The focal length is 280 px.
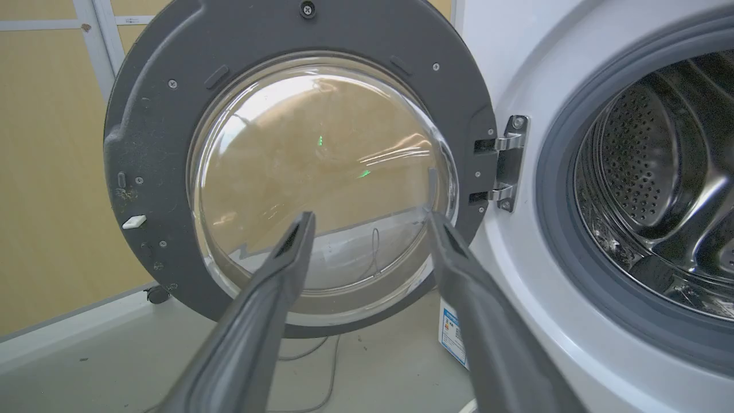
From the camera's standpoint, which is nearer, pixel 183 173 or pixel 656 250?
pixel 183 173

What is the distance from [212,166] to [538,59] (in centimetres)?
39.7

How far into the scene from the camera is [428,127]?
319mm

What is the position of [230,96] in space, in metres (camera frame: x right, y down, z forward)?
(-0.134, -0.108, 0.275)

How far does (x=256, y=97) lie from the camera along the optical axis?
0.902 ft

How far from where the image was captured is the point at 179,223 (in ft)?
1.017

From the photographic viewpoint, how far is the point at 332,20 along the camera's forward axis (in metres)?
0.268

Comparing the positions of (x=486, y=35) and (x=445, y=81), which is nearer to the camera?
(x=445, y=81)

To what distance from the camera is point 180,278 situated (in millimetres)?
336

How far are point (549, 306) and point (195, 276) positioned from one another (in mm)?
490

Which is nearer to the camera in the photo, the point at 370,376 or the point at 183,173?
the point at 183,173

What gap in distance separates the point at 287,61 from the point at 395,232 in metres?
0.218

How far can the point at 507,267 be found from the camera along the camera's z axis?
45.0 centimetres

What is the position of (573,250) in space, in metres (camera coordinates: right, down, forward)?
(0.276, 0.060, 0.369)

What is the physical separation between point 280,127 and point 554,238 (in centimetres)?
38.0

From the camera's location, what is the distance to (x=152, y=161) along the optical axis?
0.917 feet

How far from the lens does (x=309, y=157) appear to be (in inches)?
11.59

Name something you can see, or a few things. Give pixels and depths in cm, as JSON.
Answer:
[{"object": "door", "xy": [155, 114], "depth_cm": 26.4}]
